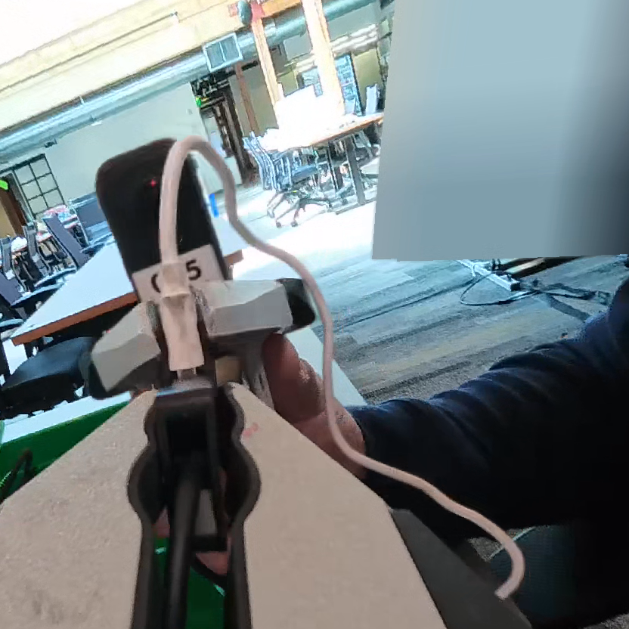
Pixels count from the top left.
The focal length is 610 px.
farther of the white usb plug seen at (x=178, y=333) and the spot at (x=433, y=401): the spot at (x=433, y=401)
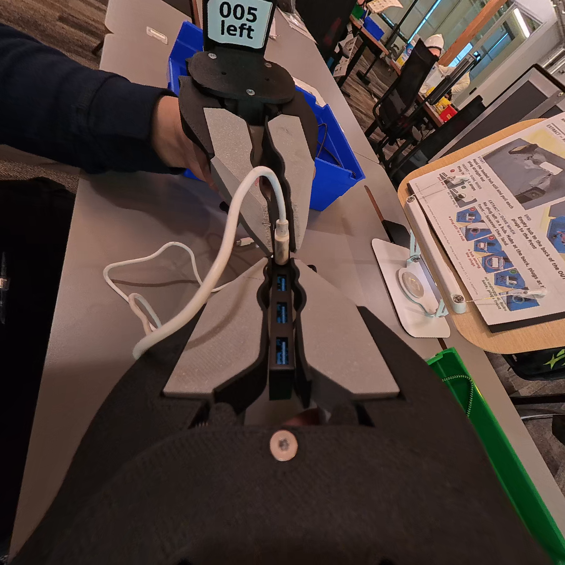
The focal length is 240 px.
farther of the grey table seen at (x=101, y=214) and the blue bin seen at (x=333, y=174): the blue bin
